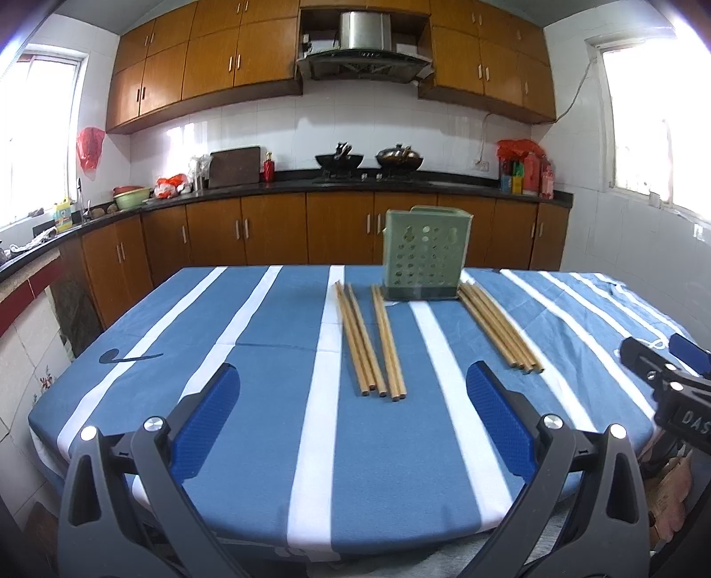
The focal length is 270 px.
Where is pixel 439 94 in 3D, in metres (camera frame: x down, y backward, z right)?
(-1.453, -1.568, 0.624)

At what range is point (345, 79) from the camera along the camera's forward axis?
5.379ft

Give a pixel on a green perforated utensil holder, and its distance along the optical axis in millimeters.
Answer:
[422,262], 418 millimeters

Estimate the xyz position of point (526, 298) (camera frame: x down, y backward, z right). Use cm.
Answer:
(1.5, -45.1, 32.9)

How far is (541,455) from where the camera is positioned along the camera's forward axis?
5.4cm

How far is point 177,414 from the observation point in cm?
6.9

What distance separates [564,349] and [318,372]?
1.105 ft

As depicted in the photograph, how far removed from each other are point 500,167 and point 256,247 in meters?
2.04

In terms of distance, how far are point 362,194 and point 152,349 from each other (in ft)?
4.54

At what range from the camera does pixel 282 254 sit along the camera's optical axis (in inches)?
62.33

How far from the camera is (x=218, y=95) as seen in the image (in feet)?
4.45

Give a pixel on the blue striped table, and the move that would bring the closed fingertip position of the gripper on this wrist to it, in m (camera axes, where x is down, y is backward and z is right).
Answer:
[249, 427], offset (0.086, -0.077, -0.093)

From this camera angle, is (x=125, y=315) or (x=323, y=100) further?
(x=323, y=100)

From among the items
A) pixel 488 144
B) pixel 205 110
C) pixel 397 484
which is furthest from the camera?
pixel 488 144

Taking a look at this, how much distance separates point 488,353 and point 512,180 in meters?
2.13

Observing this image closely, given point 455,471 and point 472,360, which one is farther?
point 472,360

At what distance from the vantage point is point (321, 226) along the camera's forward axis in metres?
1.54

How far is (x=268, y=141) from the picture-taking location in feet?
5.88

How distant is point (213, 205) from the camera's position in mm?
1415
